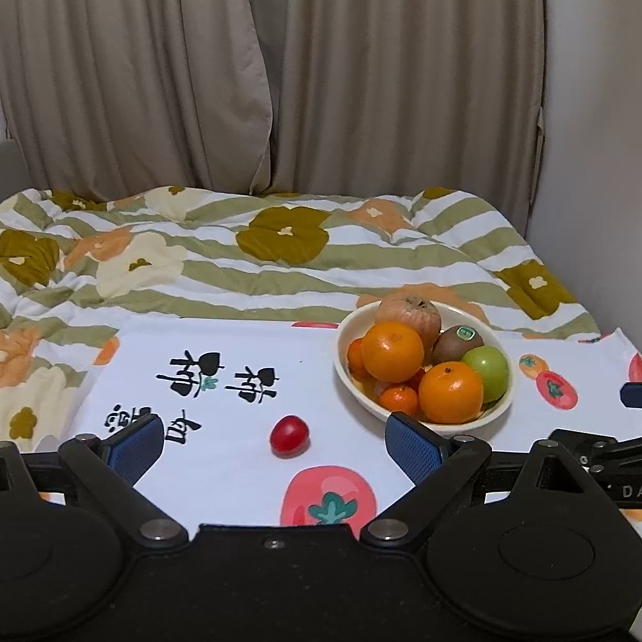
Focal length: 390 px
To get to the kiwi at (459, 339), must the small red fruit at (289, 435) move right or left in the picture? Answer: right
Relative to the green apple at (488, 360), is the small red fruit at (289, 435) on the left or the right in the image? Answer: left
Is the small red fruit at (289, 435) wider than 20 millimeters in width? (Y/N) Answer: Y.
